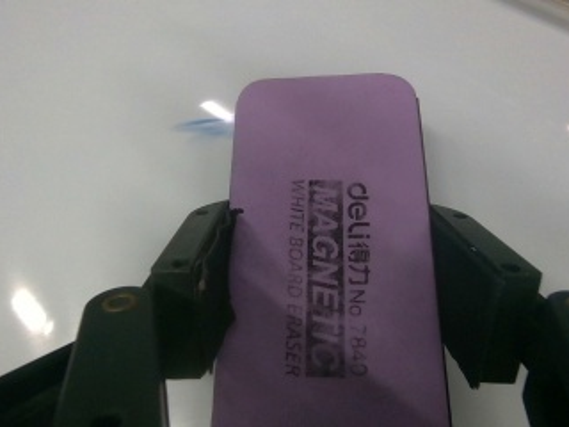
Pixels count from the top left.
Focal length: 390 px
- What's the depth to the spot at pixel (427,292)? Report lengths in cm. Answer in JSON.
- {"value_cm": 7.9}
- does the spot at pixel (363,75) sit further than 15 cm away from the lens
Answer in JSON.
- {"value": false}
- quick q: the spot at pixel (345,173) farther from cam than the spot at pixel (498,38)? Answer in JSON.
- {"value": false}
